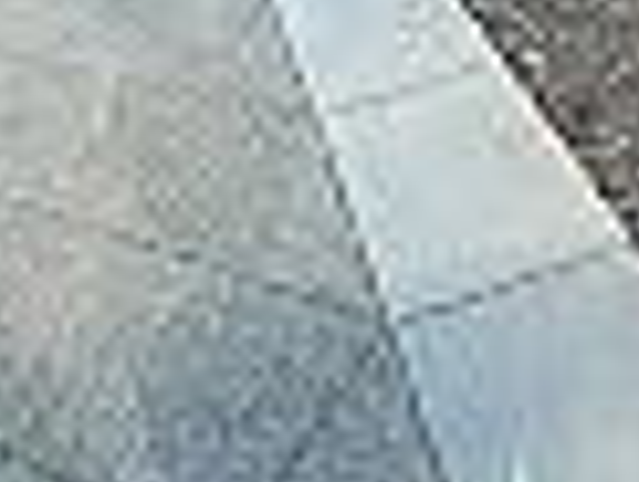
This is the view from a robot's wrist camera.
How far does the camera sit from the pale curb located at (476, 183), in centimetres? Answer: 186.9 centimetres
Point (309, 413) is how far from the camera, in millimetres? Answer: 1639 millimetres
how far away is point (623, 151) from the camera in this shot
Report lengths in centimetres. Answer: 180.6 centimetres
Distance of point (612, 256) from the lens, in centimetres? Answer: 167.5 centimetres
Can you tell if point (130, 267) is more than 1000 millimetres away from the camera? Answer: Yes
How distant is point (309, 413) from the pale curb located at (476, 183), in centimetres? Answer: 56.6 centimetres
